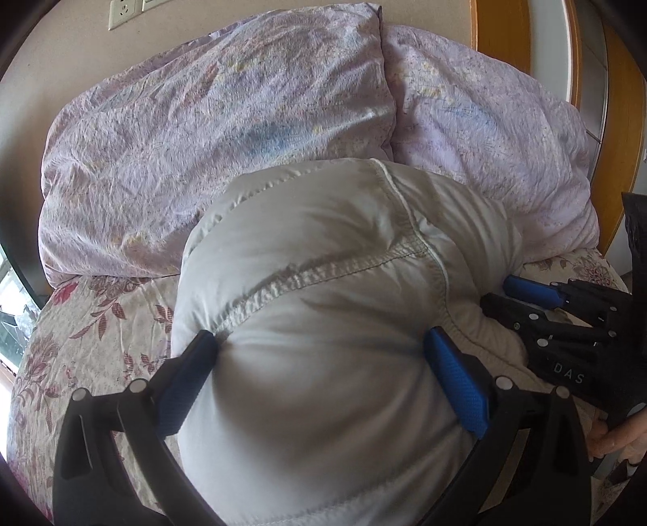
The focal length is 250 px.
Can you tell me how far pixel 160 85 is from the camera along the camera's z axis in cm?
19.5

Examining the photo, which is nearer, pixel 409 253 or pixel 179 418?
pixel 179 418

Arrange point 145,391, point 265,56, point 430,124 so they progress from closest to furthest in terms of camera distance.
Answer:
point 145,391
point 265,56
point 430,124

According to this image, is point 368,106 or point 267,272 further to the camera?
point 368,106

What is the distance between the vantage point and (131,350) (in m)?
0.192

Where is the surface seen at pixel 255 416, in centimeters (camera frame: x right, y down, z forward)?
(-2.9, 6.5, 9.0)

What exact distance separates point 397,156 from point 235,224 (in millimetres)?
233

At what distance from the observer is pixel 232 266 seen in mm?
126

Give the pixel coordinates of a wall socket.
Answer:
[121, 10]

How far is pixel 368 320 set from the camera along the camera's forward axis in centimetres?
11.3

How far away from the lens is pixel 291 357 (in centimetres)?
10.3

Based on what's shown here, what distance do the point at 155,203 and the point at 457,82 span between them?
407 mm

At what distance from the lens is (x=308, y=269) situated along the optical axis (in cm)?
12.1

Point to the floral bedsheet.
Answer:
(101, 323)

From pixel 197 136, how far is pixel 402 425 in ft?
1.013

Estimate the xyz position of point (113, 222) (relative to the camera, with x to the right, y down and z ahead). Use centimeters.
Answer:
(-26.9, -5.4, 23.2)

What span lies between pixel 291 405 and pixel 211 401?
3.9 cm

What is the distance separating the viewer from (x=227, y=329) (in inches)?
4.67

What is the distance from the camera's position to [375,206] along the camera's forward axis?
5.53 inches
